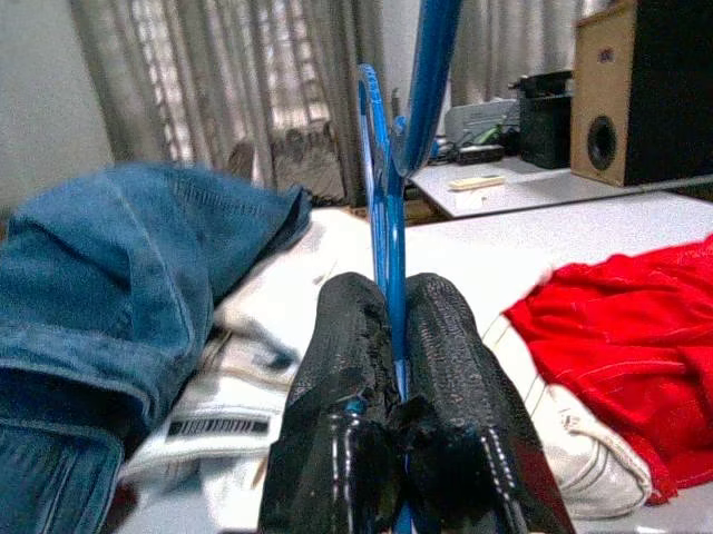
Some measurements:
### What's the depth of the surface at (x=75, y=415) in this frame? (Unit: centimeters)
25.3 cm.

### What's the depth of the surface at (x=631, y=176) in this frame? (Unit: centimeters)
84.5 cm.

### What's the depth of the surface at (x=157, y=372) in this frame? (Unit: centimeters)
25.6 cm.

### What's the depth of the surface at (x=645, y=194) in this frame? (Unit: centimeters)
80.2 cm.

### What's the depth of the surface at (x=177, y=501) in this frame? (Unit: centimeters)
28.8 cm.

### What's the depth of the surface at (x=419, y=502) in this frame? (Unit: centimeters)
6.2 cm.

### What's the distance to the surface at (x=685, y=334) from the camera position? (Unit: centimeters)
26.6 cm.

